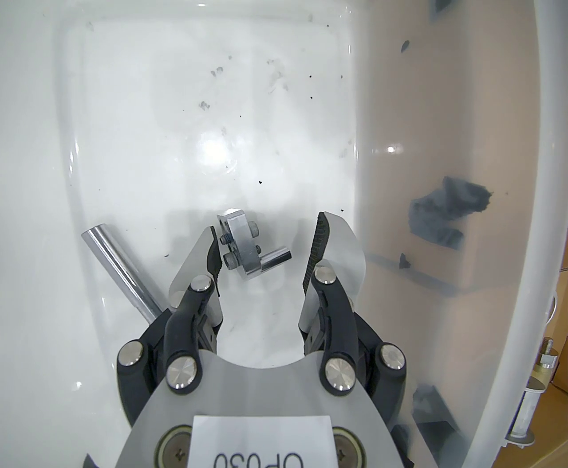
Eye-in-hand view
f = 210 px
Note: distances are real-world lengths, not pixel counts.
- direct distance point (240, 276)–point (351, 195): 0.091 m.
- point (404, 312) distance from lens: 0.112 m.
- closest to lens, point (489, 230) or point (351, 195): Point (489, 230).
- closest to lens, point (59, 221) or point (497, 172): Point (497, 172).
